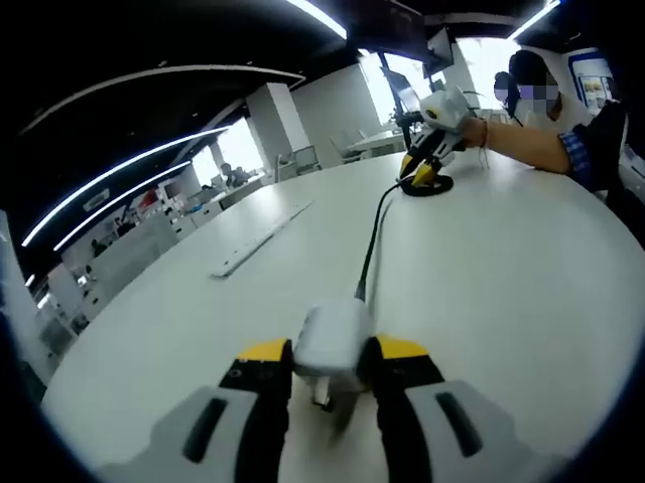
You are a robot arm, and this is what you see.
### The point at x=359, y=163 closer than the point at x=477, y=344?
no

### How long would a straight line from the point at x=372, y=277 to the point at x=443, y=155 be? (in centimetres)
26.2 cm

### In this picture, how far from the camera is the point at x=279, y=282? (in centimetres)
22.6 cm

### Which is nearest the camera out of the point at x=293, y=355 and the point at x=502, y=260?
the point at x=293, y=355

### From this vantage point, how far off is the point at x=372, y=277? (in centimetres)
18.4 cm

### What is the distance between the camera and the point at x=443, y=155? (in centimetres)
29.9 cm

### how far is the point at x=477, y=344 from the point at x=279, y=282 in real life
(in centimetres)
19.6 cm

### How far is the point at x=359, y=163 away from the point at x=293, y=355? (in centimetres)
79.5 cm

